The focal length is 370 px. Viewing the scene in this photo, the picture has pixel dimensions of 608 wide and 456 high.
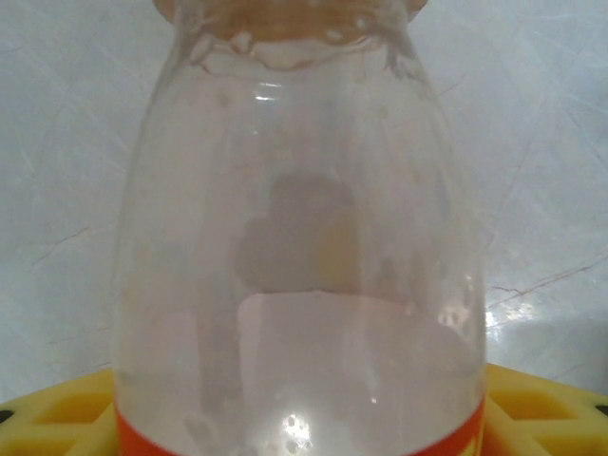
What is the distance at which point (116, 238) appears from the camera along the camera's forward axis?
89 millimetres

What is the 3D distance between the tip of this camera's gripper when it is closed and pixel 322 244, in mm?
32

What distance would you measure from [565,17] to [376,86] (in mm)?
42

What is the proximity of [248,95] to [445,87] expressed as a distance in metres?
0.044

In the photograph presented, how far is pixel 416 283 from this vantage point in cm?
9.5

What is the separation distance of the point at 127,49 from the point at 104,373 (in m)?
0.069

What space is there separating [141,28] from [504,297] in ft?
0.349

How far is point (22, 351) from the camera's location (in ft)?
0.312

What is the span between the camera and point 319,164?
89 mm

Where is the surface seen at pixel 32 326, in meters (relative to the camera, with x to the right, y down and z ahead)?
(-0.067, 0.025, 0.094)

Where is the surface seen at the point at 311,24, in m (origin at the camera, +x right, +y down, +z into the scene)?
(0.003, -0.045, 0.081)

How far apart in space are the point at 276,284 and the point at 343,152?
36 mm

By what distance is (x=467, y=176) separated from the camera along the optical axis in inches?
3.45

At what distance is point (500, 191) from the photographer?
8.8cm

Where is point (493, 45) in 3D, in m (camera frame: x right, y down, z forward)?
(0.043, -0.040, 0.081)

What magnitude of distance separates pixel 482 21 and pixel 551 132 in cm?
3.0

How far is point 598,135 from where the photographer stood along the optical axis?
0.281 ft

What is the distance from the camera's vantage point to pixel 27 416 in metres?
0.061

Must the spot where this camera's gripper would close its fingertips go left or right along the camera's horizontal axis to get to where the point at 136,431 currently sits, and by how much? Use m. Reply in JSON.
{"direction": "left", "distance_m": 0.027}

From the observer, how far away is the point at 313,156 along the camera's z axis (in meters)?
0.088

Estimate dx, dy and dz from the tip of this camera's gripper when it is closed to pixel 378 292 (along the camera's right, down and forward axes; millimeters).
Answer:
(20, -19, 2)
